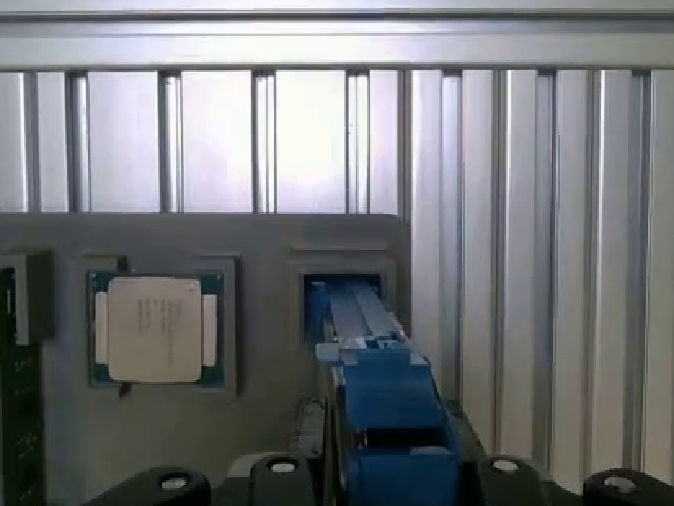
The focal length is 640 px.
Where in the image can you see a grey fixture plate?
(268, 255)

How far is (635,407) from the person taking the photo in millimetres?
281

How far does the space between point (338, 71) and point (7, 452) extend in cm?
20.1

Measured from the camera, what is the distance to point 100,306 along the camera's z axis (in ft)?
0.839

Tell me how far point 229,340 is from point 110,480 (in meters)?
0.084

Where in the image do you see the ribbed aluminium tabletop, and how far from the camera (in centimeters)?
[625,232], 27.4 centimeters

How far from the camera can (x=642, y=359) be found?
27.9 centimetres

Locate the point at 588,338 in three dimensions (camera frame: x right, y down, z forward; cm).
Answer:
(10.8, 3.7, 27.8)

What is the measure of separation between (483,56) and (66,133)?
0.178 m

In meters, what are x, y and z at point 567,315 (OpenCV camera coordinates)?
(0.098, 0.027, 0.277)

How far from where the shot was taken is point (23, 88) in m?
0.264

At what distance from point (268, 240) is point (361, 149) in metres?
0.055

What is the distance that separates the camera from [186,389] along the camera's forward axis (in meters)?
0.272

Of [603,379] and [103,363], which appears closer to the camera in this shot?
[103,363]

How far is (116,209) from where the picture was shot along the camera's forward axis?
268 millimetres

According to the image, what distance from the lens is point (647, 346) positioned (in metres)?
0.278

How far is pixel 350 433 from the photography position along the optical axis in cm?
11.8

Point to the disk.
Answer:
[381,449]

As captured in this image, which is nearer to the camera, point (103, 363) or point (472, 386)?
point (103, 363)

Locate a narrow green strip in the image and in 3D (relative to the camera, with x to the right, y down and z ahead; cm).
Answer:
[17, 410], at (-12.6, 6.2, 25.3)
